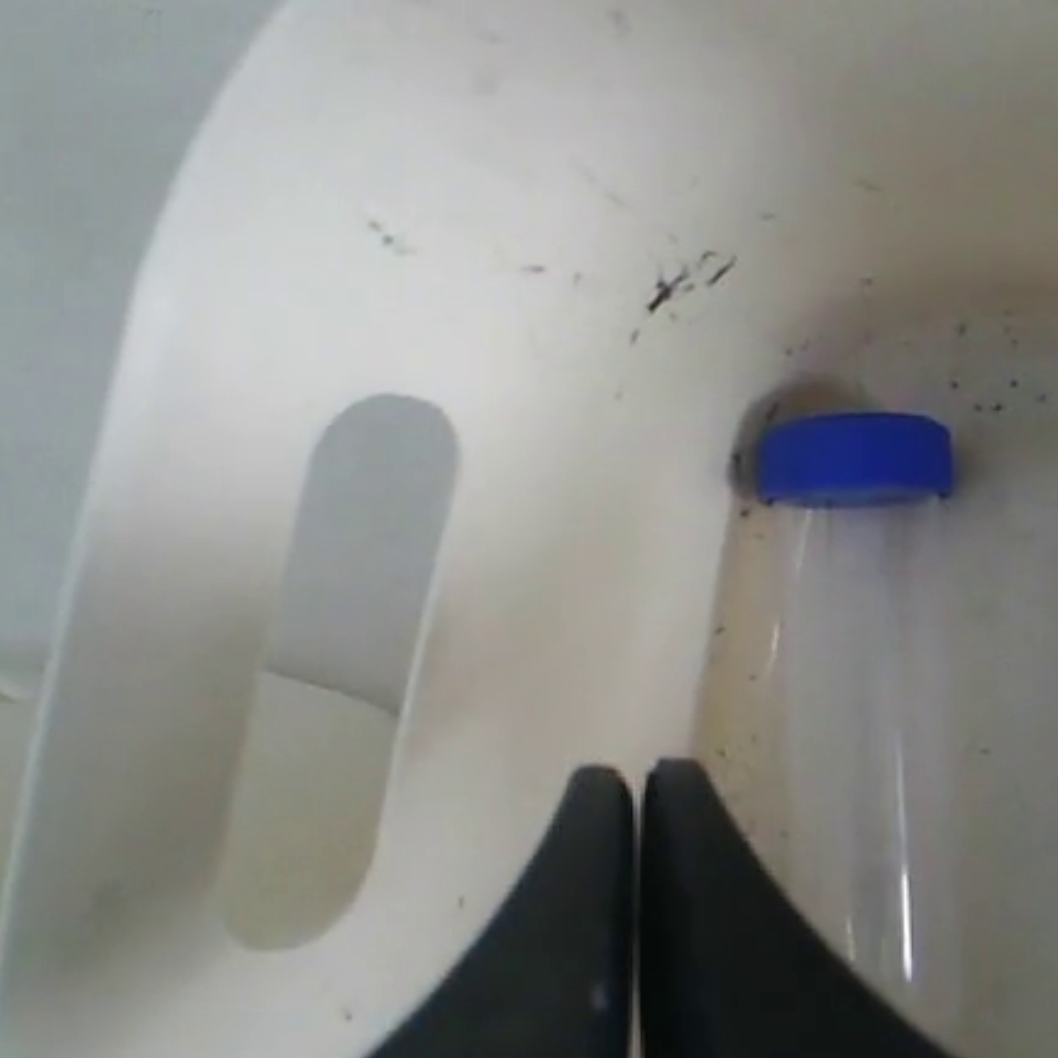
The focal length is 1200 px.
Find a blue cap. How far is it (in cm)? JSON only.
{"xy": [849, 458], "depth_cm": 20.8}
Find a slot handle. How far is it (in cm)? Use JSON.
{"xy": [335, 668], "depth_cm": 31.3}
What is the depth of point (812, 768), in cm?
23.2
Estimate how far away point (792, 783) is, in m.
0.23
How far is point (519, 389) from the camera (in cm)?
17.3
